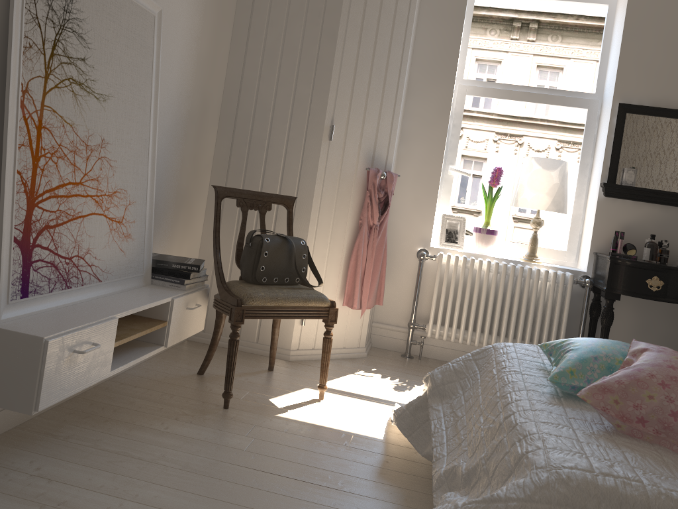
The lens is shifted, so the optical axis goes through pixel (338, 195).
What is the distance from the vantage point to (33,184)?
68.4 inches

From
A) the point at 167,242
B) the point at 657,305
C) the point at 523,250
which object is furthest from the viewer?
the point at 523,250

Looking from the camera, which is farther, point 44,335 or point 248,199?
point 248,199

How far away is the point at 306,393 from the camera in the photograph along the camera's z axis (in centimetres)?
272

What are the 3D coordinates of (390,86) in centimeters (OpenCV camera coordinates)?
(30, -64, 343)

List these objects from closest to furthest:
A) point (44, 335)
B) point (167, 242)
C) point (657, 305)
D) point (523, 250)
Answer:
point (44, 335), point (167, 242), point (657, 305), point (523, 250)

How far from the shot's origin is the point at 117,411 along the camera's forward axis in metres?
2.21

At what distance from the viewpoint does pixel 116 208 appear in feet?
7.16

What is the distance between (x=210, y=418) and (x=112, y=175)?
1.01 meters

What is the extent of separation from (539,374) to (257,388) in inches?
56.0

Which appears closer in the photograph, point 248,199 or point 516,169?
point 248,199

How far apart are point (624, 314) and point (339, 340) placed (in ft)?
5.64

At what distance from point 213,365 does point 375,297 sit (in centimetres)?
104

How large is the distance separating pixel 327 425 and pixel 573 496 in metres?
1.50

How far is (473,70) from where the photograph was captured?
3.98 m

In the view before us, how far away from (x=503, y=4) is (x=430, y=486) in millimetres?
3121

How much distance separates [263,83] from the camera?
3263 millimetres

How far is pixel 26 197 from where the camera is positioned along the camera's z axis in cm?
171

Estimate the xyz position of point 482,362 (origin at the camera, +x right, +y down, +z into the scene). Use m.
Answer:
(0.51, 0.59, 2.06)

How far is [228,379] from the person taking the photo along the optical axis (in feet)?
7.83

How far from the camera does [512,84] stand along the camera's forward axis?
391 cm

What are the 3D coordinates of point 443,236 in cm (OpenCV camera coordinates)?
(67, 26, 374)
